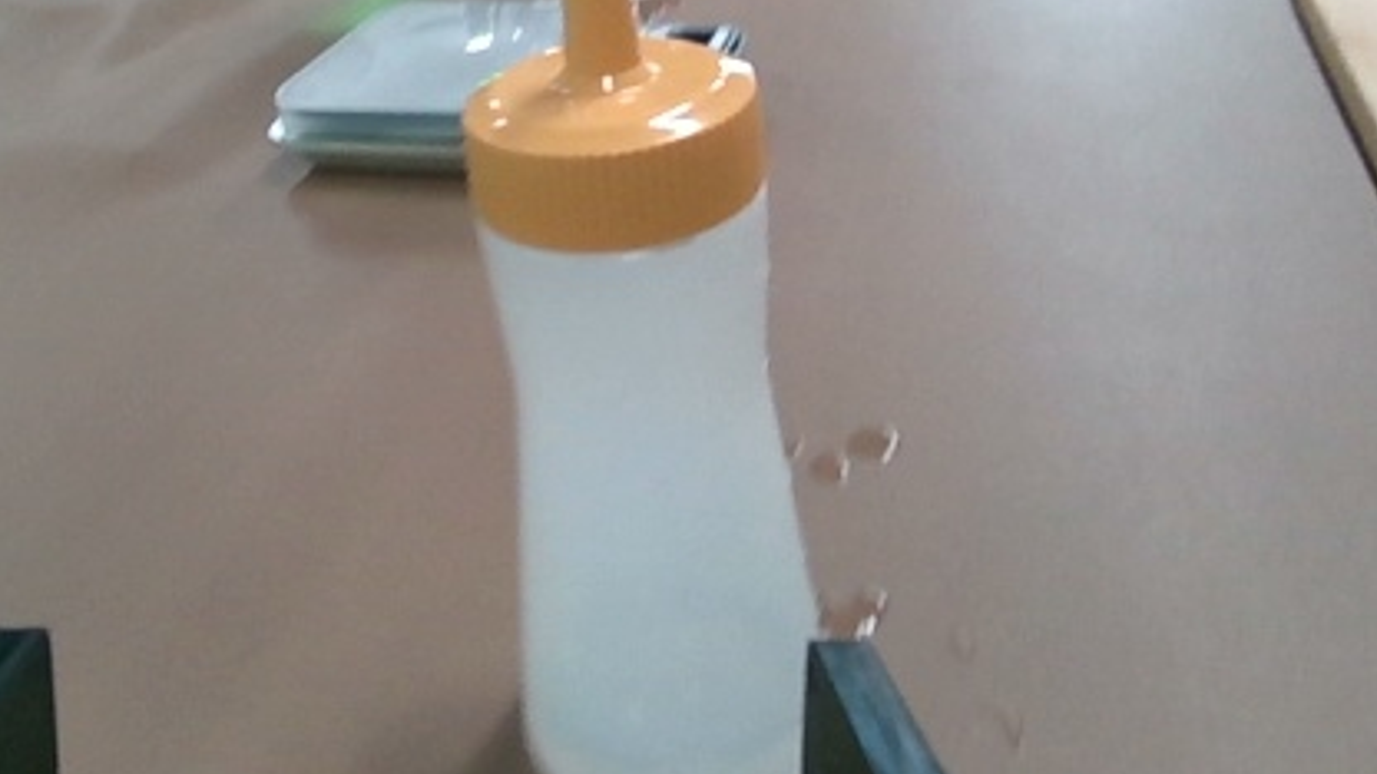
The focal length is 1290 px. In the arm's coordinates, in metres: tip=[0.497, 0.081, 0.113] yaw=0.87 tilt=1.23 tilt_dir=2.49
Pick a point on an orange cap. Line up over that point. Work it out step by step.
Orange cap: at (614, 130)
Going straight down, the gripper lands: below the image
Offset right in the image ≈ 0.032 m
Offset up in the image ≈ 0.073 m
Image right, in the arm's axes = (cos(yaw), sin(yaw)) = (cos(0.87), sin(0.87)) = (0.645, 0.764)
Image up, in the arm's axes = (-sin(yaw), cos(yaw)) = (-0.764, 0.645)
Move = offset right · image right + offset up · image up = 0.032 · (0.645, 0.764) + 0.073 · (-0.764, 0.645) = (-0.035, 0.072) m
Target = tip + move = (0.497, 0.081) + (-0.035, 0.072) = (0.462, 0.153) m
Length of the move = √((-0.035)² + 0.072²) = 0.080 m
Lined up before moving (within 0.02 m)? 0.080 ≥ 0.02, so no
